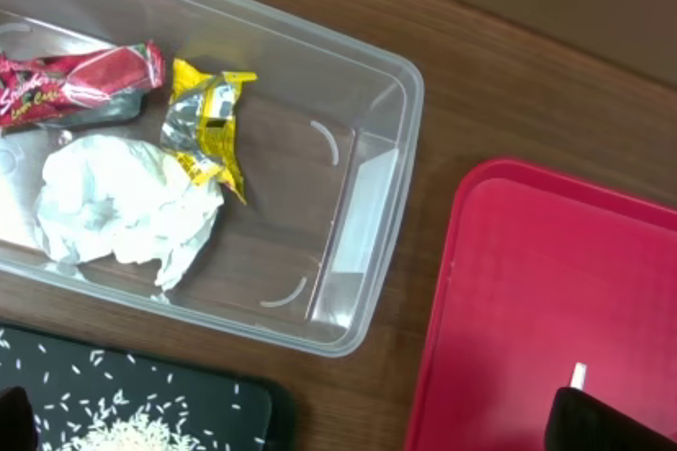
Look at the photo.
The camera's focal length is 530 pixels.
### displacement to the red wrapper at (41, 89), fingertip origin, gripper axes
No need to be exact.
167 mm to the left, 0 mm up and 281 mm forward

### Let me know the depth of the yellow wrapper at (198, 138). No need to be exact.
350 mm

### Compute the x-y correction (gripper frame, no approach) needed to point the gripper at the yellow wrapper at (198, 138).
64 mm to the left and 30 mm down

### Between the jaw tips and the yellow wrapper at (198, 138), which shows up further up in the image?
the yellow wrapper at (198, 138)

